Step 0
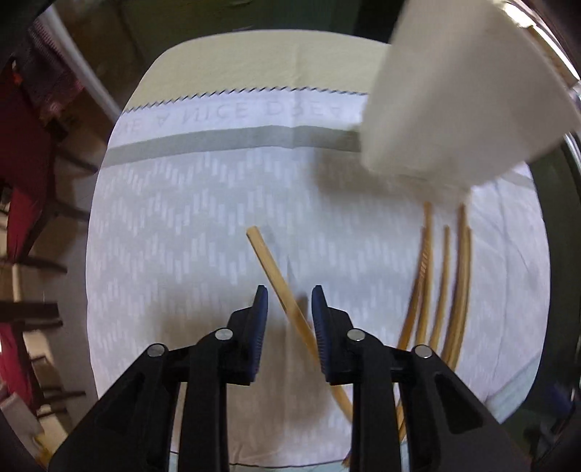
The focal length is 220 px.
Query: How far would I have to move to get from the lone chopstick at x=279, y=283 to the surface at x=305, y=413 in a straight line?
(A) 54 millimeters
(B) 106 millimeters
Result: B
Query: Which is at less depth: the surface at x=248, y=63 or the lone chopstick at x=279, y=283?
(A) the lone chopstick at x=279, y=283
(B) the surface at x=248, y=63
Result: A
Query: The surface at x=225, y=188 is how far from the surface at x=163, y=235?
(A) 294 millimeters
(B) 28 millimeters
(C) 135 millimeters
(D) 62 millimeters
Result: D
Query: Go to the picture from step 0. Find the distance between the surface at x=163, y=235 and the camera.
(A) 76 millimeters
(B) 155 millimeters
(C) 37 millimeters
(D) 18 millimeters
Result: B
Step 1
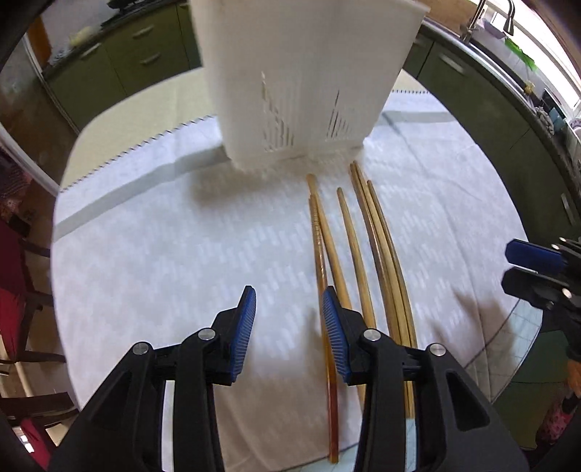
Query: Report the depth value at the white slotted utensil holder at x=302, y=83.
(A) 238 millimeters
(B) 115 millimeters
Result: B
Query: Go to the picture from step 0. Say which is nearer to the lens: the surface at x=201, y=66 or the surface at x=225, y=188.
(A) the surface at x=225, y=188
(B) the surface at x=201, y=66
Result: A
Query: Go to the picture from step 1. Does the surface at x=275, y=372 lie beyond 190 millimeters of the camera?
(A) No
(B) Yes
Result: A
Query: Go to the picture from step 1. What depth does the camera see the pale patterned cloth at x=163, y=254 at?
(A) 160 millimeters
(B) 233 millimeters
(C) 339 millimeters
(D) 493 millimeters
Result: A
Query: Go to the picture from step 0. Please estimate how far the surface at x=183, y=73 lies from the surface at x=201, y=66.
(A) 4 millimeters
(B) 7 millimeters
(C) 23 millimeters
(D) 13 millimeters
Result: C
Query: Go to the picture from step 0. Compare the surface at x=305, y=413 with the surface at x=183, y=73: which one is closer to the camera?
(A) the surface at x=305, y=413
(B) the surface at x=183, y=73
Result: A
